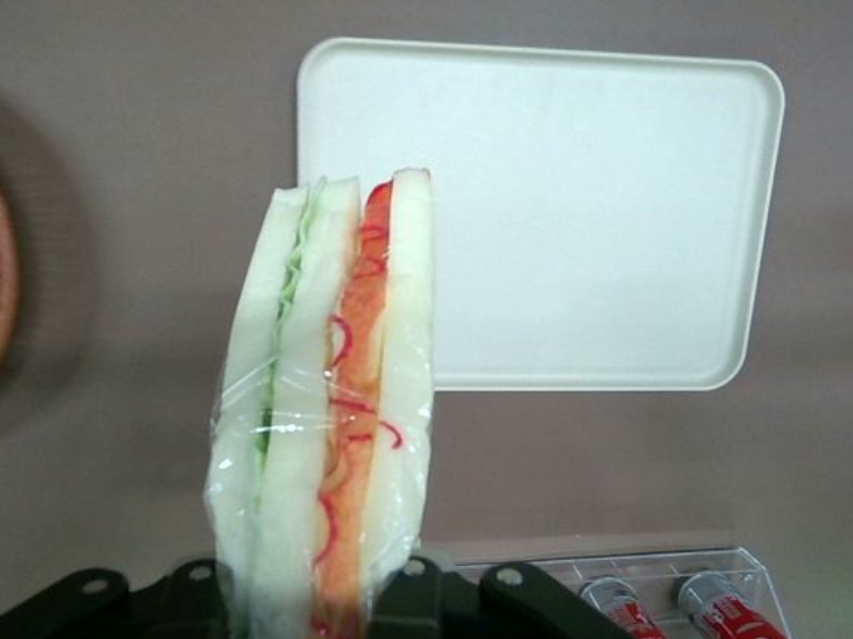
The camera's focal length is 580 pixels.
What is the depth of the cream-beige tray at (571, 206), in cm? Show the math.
Real span ≈ 27.3 cm
Edge pixels: (524, 390), (543, 49)
Span in pixels = √((543 − 524)² + (390 − 49)²) = 342 px
Depth = focal length × real span ÷ span in pixels = 580 × 27.3 ÷ 342 = 46.3 cm
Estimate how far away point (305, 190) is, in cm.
17.8
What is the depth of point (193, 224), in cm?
44.9
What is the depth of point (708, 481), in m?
0.531
